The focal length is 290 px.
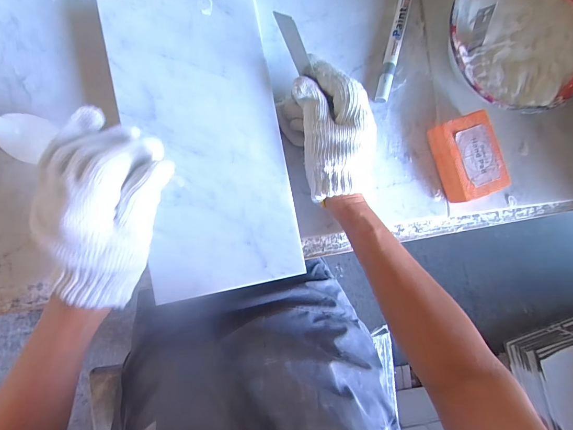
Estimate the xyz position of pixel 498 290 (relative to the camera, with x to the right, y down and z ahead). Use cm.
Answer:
(92.6, 33.2, 136.4)

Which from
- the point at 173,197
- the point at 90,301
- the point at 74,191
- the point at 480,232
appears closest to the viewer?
the point at 74,191

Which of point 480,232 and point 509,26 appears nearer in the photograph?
point 509,26

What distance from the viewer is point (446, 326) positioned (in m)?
0.27

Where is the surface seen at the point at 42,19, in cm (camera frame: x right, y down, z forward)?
(-26.4, -21.1, 30.0)

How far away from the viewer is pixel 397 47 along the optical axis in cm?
34.8

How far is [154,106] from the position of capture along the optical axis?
0.28 meters

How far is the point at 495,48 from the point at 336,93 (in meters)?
0.20

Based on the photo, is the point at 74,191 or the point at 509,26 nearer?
the point at 74,191

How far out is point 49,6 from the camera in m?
0.30

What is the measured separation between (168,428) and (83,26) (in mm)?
439

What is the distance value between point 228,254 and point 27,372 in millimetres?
183

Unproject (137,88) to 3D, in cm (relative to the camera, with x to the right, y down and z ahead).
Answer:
(-14.5, -12.3, 27.7)

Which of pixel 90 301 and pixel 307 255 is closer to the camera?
pixel 90 301

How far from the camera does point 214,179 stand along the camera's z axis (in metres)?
0.29

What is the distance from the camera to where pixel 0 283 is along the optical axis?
0.29 m

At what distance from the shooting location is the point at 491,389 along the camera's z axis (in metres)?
0.24

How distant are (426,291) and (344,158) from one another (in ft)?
0.48

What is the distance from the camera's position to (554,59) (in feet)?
1.14

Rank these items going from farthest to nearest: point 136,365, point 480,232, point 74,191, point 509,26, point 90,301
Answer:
point 480,232 > point 136,365 > point 509,26 > point 90,301 > point 74,191

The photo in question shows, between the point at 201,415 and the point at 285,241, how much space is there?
7.71 inches

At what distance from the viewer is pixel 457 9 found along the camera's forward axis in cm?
32.7

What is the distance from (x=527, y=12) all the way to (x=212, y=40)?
33.9cm
